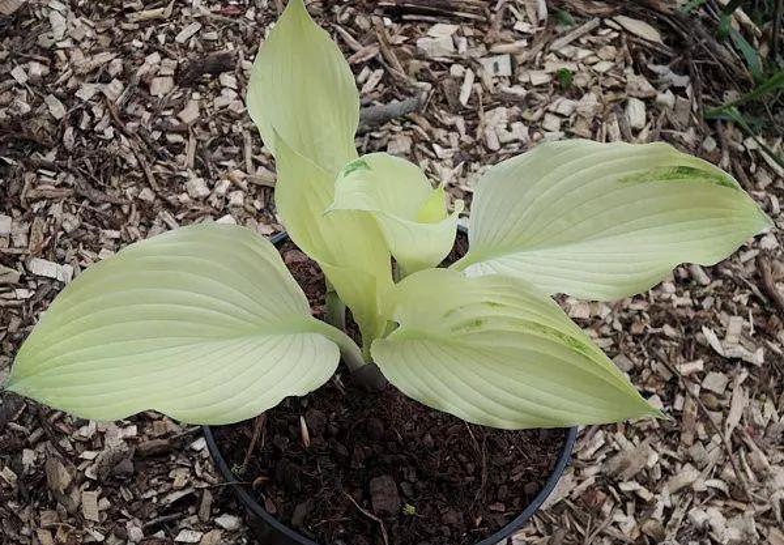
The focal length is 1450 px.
camera distance: the wood chip @ (639, 28) less than the light green leaf blade @ (605, 218)? (yes/no)
No
quick check: the leaf stem @ (341, 343) or the spot at pixel (400, 5) closer to cam?
The leaf stem @ (341, 343)
In this picture, how far from the camera is the spot at pixel (170, 289)?
Around 67.4 cm
Could you estimate how far the spot at pixel (490, 67) is from the camera?
Around 103.9 cm
The spot at pixel (58, 165) is how far from the camera?
Around 95.3 cm
